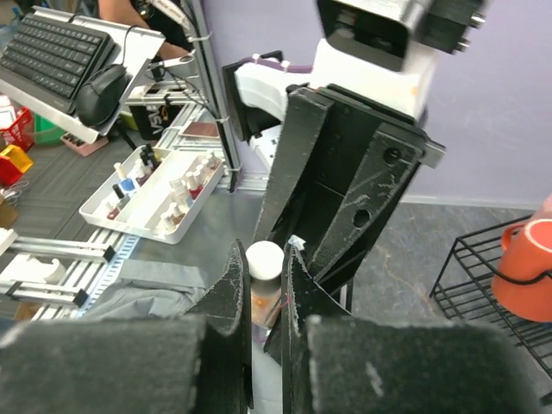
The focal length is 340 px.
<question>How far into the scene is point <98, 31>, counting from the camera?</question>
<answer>About 541 millimeters.</answer>
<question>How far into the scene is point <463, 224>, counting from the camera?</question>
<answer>About 696 millimeters.</answer>
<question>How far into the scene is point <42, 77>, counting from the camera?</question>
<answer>About 569 millimeters.</answer>
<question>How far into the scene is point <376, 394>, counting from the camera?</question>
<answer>About 42 millimeters.</answer>
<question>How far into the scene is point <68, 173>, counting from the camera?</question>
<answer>About 2404 millimeters.</answer>
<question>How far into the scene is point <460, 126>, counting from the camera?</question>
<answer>About 673 millimeters.</answer>
